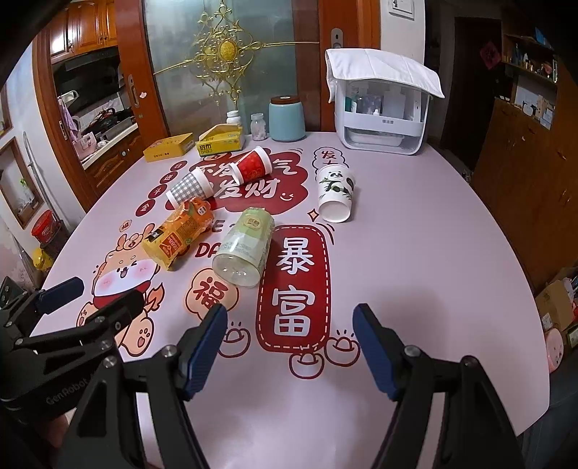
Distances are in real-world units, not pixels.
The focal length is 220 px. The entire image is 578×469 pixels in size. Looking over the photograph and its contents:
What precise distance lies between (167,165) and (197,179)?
0.33 meters

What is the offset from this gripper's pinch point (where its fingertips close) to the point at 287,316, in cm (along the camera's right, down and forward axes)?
(-0.5, 4.7, 13.6)

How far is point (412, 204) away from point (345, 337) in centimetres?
31.3

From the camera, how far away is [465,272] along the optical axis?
28.2 cm

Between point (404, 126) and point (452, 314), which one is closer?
point (452, 314)

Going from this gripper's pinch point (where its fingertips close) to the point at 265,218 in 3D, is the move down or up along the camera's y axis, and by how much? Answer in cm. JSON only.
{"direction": "up", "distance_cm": 8.0}

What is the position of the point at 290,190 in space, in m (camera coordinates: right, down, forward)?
(0.001, -0.118, 0.439)

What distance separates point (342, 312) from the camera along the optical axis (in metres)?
0.26

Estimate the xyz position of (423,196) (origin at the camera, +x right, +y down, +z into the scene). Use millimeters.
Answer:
(295, -115, 414)

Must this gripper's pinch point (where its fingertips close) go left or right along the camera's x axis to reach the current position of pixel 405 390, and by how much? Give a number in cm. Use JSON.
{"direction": "right", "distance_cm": 3.9}

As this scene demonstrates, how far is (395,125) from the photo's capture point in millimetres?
465

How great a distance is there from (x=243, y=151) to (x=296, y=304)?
49.4cm

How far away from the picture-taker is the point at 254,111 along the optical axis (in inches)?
26.06

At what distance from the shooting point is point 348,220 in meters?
0.37

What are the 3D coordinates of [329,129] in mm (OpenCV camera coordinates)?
(135, -413, 677)

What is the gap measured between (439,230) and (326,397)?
34.3cm

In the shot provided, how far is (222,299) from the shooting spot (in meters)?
0.28

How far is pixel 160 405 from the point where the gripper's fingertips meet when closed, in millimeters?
93

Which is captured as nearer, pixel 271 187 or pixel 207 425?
pixel 207 425

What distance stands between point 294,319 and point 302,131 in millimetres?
561

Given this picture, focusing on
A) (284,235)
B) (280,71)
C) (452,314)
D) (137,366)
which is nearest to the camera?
(137,366)

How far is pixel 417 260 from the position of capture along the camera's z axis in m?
0.31

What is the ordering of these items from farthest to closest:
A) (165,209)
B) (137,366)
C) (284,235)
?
(165,209) > (284,235) > (137,366)

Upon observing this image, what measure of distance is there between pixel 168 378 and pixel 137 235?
429mm

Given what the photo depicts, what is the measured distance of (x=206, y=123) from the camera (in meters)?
0.69

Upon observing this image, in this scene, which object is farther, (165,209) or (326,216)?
(165,209)

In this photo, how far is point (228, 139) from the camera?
0.56m
